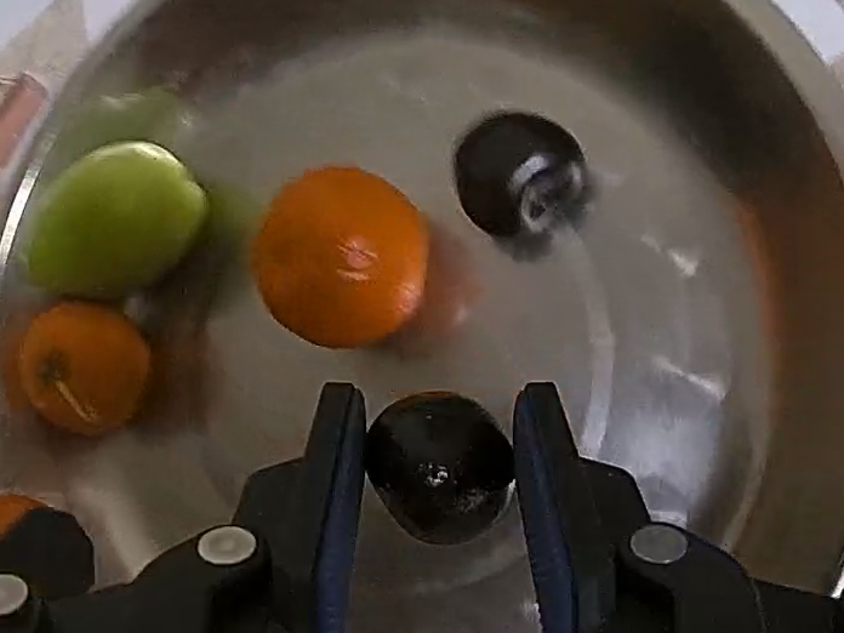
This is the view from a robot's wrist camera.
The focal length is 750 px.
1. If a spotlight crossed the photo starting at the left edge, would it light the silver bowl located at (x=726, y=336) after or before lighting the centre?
After
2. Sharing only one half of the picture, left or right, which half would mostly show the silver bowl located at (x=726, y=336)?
Right
